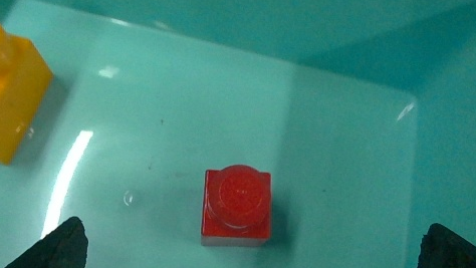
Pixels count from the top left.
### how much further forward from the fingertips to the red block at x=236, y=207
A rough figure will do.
about 0.05 metres

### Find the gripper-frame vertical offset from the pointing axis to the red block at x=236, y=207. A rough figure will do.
down: 0.03 metres

